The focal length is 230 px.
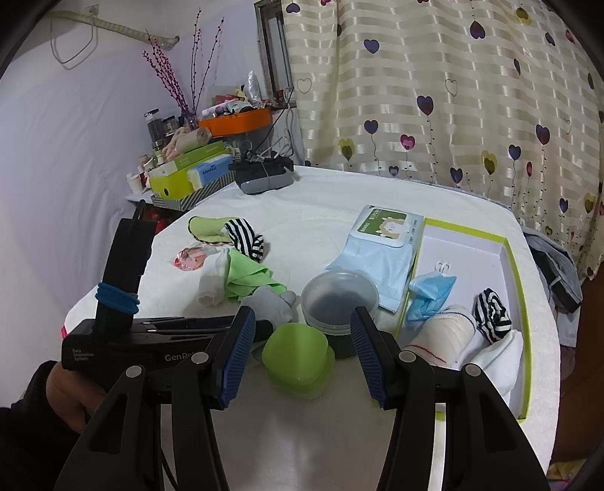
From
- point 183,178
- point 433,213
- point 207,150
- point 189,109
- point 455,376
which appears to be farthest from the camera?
point 189,109

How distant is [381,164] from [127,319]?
0.751 meters

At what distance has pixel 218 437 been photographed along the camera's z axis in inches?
5.83

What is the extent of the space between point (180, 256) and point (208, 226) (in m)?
0.071

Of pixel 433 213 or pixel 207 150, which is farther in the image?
pixel 207 150

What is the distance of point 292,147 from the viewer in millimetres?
880

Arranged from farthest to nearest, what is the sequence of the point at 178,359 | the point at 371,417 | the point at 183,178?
1. the point at 183,178
2. the point at 371,417
3. the point at 178,359

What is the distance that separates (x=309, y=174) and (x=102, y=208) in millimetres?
1045

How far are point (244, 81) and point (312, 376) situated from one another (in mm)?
1055

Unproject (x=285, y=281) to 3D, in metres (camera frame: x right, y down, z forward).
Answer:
(-0.022, 0.048, 0.309)

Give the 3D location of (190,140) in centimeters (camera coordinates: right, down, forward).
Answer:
(-39.1, -37.2, 69.5)

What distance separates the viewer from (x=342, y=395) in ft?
0.582

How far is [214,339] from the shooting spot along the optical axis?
8.9 centimetres

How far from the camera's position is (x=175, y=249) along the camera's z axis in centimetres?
41.4

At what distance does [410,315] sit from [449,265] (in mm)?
135

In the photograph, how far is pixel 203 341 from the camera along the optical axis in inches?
5.02

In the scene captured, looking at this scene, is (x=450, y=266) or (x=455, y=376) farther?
(x=450, y=266)

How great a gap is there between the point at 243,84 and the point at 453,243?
0.970m

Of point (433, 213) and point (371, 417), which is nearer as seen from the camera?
point (371, 417)

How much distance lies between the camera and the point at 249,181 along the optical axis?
0.544 meters

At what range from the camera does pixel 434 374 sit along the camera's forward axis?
2.43 inches

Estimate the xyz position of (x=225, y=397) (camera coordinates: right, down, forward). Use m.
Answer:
(-0.026, 0.051, 0.064)

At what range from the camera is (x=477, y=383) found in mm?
53
